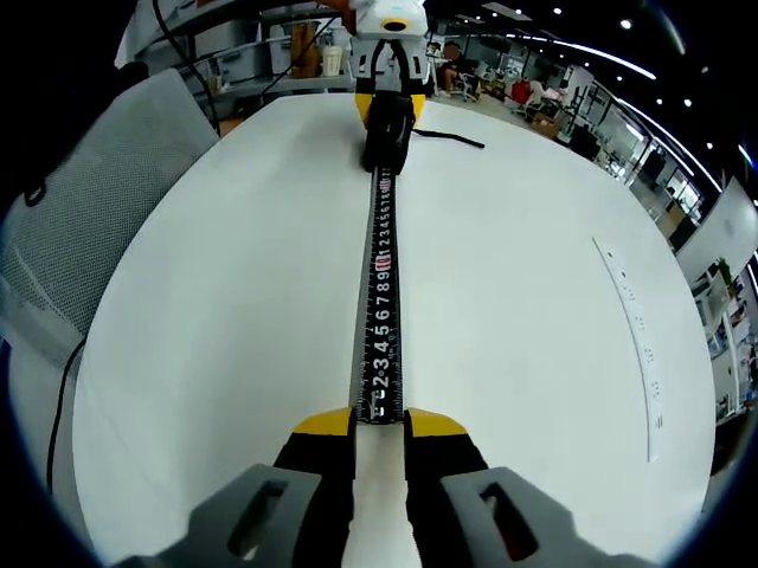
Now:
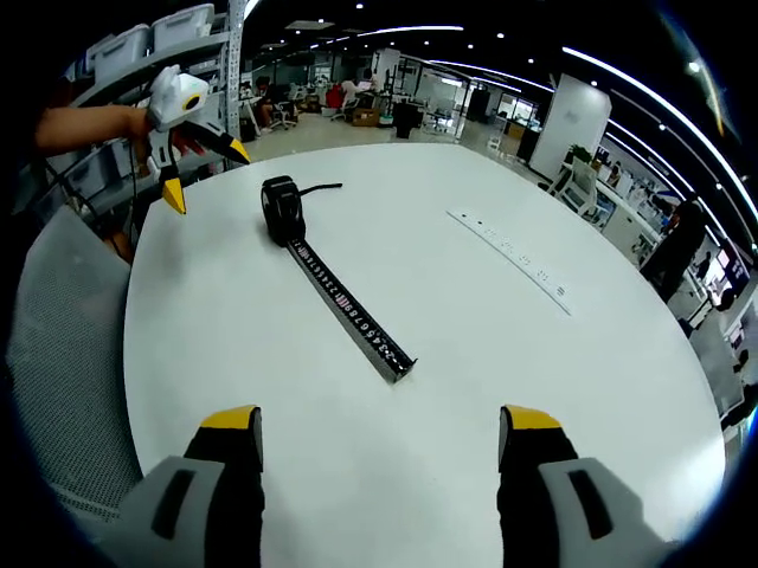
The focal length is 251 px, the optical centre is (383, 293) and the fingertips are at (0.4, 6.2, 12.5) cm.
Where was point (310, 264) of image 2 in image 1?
[383, 200]
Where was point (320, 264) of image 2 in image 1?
[391, 204]
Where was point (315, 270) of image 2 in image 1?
[383, 208]
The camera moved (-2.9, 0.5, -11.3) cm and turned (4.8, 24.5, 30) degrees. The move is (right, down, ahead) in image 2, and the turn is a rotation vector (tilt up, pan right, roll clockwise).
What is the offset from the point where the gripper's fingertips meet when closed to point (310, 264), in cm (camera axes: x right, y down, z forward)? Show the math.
Same point in image 1: (383, 200)
Lens distortion: small
With the camera's turn undone = (383, 200) rotated by (-4.8, -24.5, -30) degrees = (226, 255)
Parallax in x = 226 - 310 = -84 px
Pixels from centre = 226 - 383 = -157 px
Depth = (focal length * move right - pixels from centre * move ahead) / parallax = (251 * (-2.9) - (-157) * (-11.3)) / (-84) = (-727.9 - 1774.1) / (-84) = -2502 / (-84) = 29.8 cm
Right of the camera ≈ -8.9 cm
Down from the camera ≈ -3.5 cm
Offset = (right, down, depth) - fingertips = (-8.9, -3.5, 29.8) - (0.4, 6.2, 12.5) = (-9.3, -9.7, 17.3) cm
Would the fingertips close on that exact spot? no
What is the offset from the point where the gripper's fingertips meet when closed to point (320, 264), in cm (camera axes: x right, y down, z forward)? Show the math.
Same point in image 1: (391, 204)
Lens distortion: small
With the camera's turn undone = (391, 204) rotated by (-4.8, -24.5, -30) degrees = (238, 255)
Parallax in x = 238 - 320 = -82 px
Pixels from centre = 238 - 383 = -145 px
Depth = (focal length * move right - pixels from centre * move ahead) / parallax = (251 * (-2.9) - (-145) * (-11.3)) / (-82) = (-727.9 - 1638.5) / (-82) = -2366.4 / (-82) = 28.9 cm
Right of the camera ≈ -7.4 cm
Down from the camera ≈ -3.4 cm
Offset = (right, down, depth) - fingertips = (-7.4, -3.4, 28.9) - (0.4, 6.2, 12.5) = (-7.8, -9.6, 16.4) cm
Would the fingertips close on that exact spot? no
